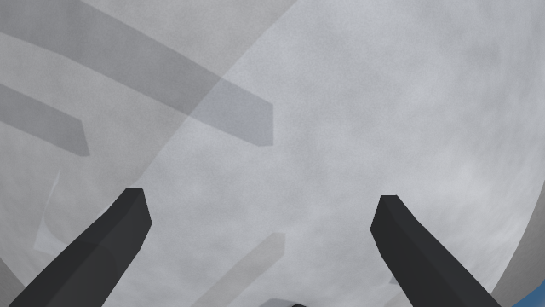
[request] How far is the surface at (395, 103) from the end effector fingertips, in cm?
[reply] roughly 8.6cm
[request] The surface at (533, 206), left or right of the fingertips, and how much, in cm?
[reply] Something like 28.4cm to the right.
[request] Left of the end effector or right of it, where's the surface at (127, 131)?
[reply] Looks like left.
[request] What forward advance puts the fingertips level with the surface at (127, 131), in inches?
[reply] Approximately 1.1in.
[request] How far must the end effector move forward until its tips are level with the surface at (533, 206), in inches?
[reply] Looks like 2.0in.
